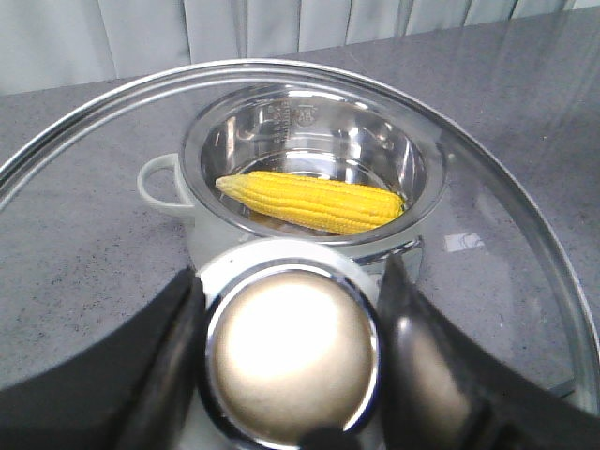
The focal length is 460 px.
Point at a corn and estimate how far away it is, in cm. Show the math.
Position in the image: (328, 205)
Edge pixels: (304, 225), (312, 177)
Size in pixels = sqrt((312 - 304)^2 + (225 - 177)^2) = 49 px
True size: about 4.7 cm
Depth = focal length * true size / size in pixels = 460 * 4.7 / 49 = 44.1 cm
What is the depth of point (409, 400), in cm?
9.4
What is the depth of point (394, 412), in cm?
10.0
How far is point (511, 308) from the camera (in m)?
0.457
